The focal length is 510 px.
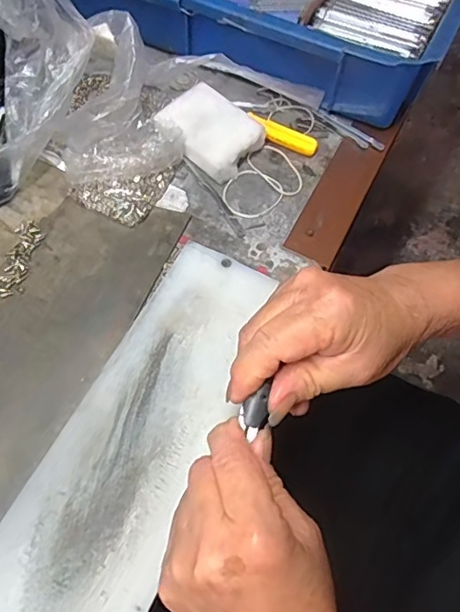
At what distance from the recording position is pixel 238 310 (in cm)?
35.6

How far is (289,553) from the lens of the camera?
21.7cm

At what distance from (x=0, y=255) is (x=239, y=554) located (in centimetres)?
27.7

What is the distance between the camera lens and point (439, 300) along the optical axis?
28.5cm

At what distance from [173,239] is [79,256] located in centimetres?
7.2

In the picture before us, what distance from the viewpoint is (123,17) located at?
402 mm

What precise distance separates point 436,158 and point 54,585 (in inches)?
49.88

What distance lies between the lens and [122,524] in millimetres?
291

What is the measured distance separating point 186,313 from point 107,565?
0.511 ft

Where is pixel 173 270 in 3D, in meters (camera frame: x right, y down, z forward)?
(-0.042, -0.026, 0.370)

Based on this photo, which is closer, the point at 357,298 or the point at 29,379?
the point at 357,298

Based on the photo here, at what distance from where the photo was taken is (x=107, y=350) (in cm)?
34.7

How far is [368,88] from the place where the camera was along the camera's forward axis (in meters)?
0.437

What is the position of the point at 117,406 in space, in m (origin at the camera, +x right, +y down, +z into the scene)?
(-0.071, 0.062, 0.321)

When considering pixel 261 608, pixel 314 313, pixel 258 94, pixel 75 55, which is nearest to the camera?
pixel 261 608

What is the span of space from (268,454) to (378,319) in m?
0.086

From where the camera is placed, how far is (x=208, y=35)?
0.436 metres

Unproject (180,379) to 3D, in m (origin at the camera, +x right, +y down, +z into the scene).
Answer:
(-0.033, 0.046, 0.331)

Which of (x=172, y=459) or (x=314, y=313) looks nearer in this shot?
(x=314, y=313)

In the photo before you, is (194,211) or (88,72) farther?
(88,72)

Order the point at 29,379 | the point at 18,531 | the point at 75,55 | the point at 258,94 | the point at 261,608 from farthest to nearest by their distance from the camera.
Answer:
the point at 258,94 > the point at 75,55 > the point at 29,379 > the point at 18,531 > the point at 261,608

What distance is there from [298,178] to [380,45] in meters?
0.131

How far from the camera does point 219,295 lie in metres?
0.361
